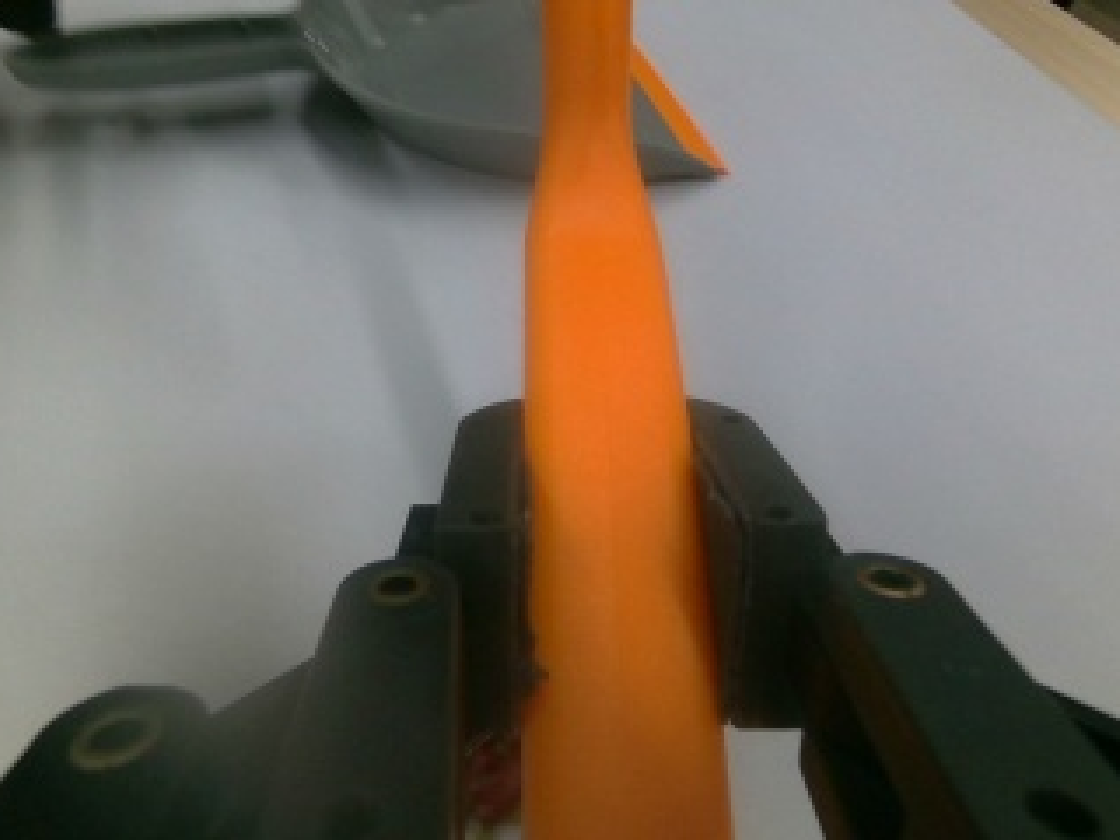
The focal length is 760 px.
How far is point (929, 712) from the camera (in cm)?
5.3
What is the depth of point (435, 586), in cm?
7.0
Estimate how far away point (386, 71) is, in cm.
33.3
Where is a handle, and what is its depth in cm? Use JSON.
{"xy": [211, 47], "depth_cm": 28.2}
